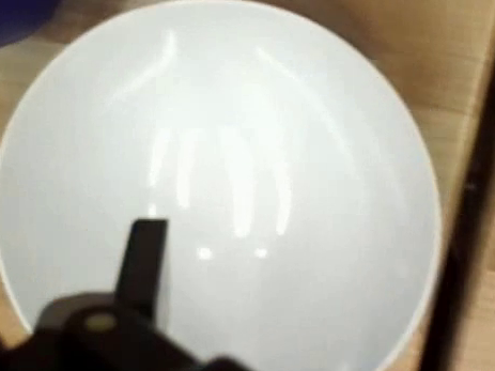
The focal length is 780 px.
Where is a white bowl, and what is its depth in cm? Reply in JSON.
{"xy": [220, 192], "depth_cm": 35.5}
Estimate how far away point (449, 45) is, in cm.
34.7
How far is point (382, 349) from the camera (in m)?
0.302
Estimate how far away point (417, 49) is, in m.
0.349
